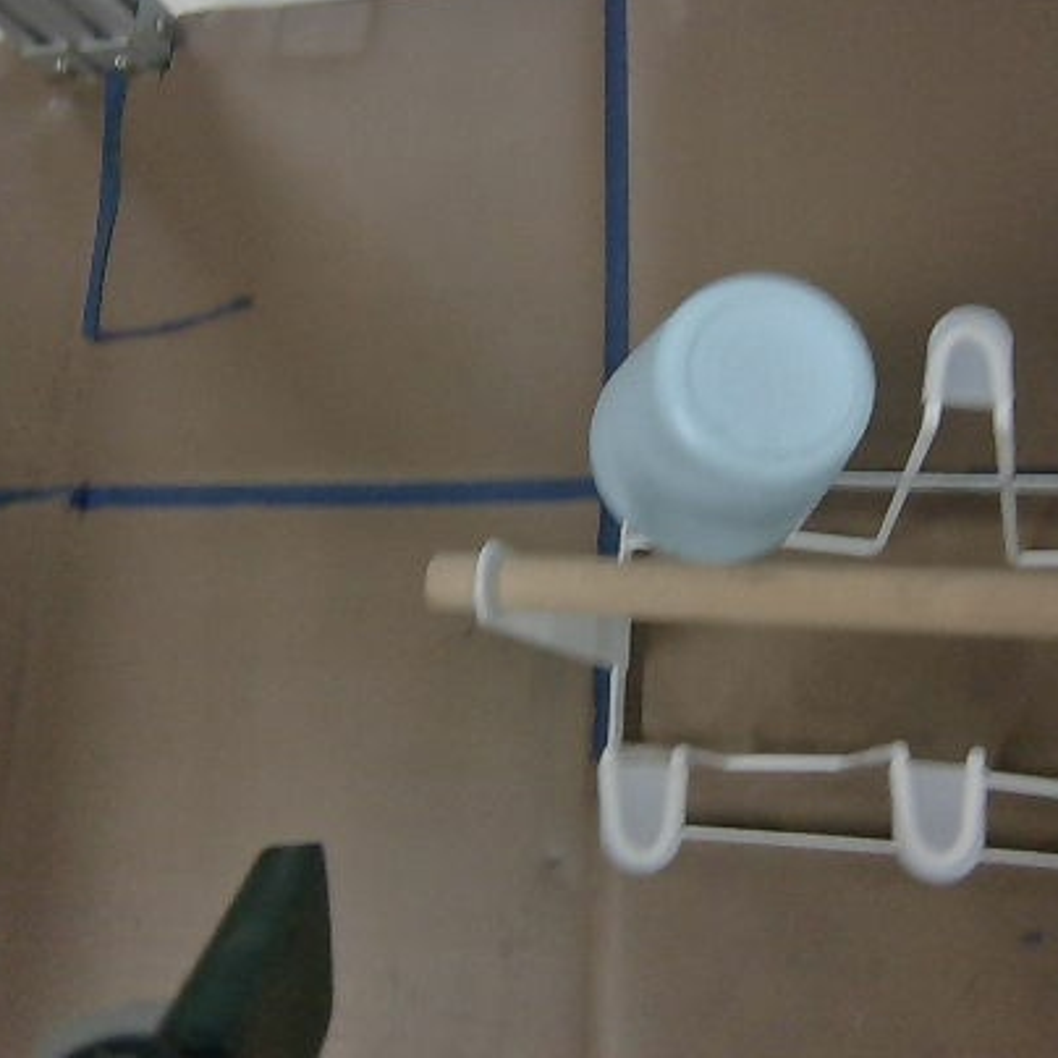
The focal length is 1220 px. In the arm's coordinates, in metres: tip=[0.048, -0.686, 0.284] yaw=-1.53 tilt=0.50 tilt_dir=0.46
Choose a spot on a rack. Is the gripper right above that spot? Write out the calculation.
Rack: pixel (938, 823)
Going straight down, the gripper lands at: (825, 858)
Error right in the image ≈ 0.035 m
Error up in the image ≈ 0.008 m
Image right, in the arm's axes = (cos(yaw), sin(yaw)) = (cos(-1.53), sin(-1.53)) = (0.041, -0.999)
Image up, in the arm's axes = (-sin(yaw), cos(yaw)) = (0.999, 0.041)
Move = error right × image right + error up × image up = 0.035 × (0.041, -0.999) + 0.008 × (0.999, 0.041) = (0.009, -0.035) m
New position = tip + move = (0.048, -0.686) + (0.009, -0.035) = (0.057, -0.721) m
Distance to move = √(0.009² + (-0.035)²) = 0.036 m
Lined up (within 0.02 m)? 0.036 ≥ 0.02, so no
